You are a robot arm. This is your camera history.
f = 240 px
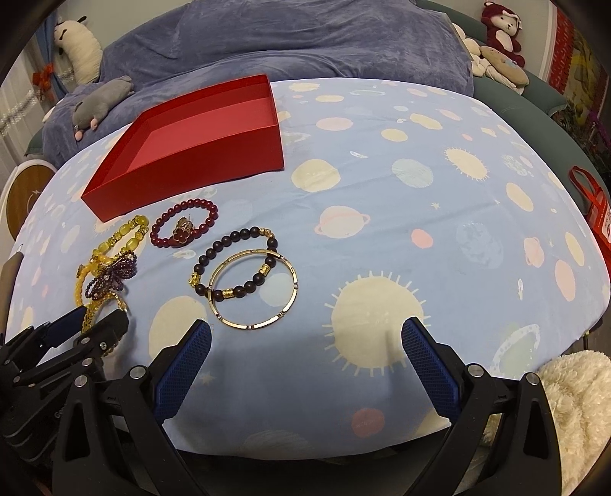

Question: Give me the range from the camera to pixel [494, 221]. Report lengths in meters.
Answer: 0.181

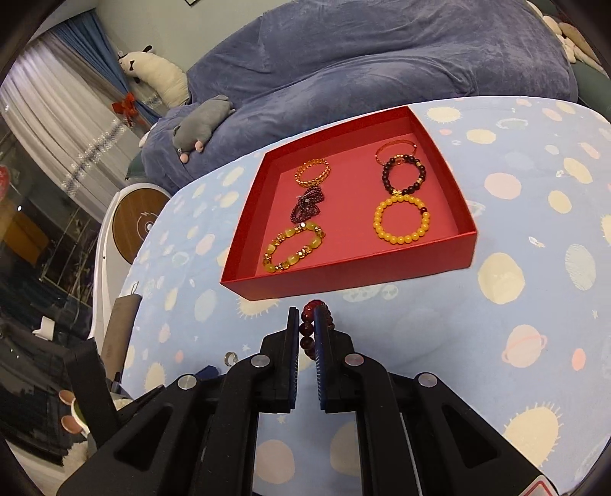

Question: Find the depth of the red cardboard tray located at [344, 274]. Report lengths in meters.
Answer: 0.196

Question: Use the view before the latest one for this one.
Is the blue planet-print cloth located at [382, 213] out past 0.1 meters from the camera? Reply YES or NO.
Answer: YES

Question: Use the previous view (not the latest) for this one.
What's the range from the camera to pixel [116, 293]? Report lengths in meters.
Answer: 0.159

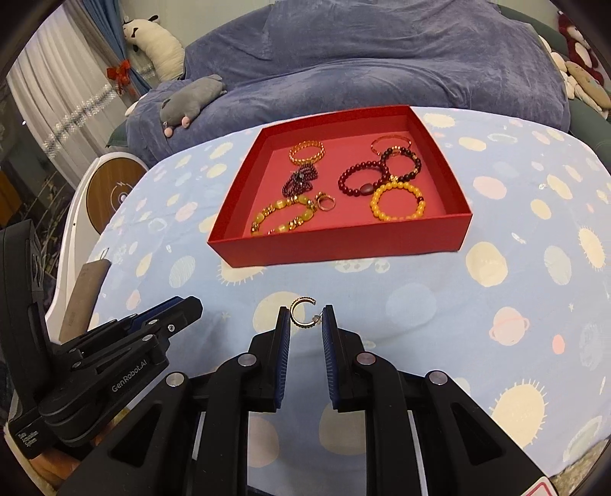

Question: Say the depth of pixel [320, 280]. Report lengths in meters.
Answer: 0.218

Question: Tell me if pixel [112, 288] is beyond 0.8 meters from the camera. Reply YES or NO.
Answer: NO

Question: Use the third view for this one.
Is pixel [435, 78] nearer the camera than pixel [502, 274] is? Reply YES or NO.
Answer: NO

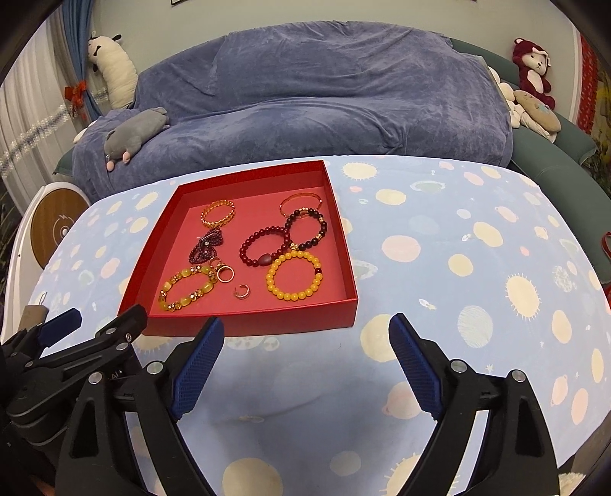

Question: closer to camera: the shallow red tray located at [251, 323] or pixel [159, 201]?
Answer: shallow red tray located at [251, 323]

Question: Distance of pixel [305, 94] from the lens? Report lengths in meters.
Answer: 0.969

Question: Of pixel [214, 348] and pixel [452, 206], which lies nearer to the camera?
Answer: pixel [214, 348]

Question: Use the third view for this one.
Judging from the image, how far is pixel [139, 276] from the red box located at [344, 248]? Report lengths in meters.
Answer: 0.319

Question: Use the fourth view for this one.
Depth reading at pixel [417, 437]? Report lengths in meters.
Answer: 0.135

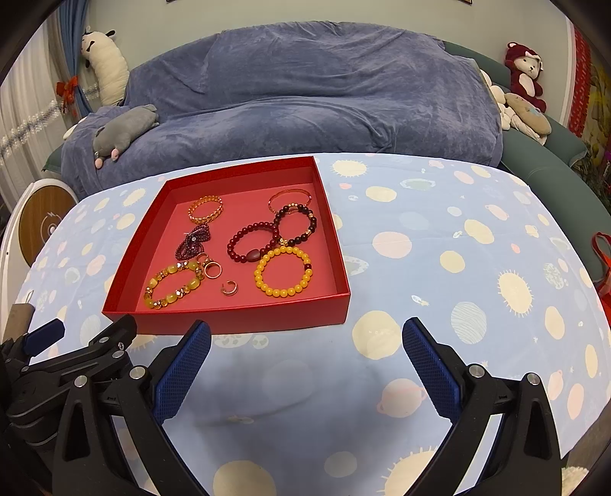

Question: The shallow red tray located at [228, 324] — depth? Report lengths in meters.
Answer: 0.188

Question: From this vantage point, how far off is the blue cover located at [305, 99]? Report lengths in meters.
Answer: 0.898

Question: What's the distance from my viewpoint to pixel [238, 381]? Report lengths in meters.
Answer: 0.176

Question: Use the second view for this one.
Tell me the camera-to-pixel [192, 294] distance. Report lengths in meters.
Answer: 0.334

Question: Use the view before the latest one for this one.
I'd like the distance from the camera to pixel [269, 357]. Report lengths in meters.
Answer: 0.200

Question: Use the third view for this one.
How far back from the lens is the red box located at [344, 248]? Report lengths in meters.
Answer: 0.205

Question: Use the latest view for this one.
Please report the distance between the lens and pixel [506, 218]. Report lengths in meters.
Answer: 0.295

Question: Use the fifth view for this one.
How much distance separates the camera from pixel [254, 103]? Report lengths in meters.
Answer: 0.937

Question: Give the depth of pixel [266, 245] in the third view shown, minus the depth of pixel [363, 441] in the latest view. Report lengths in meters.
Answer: 0.074

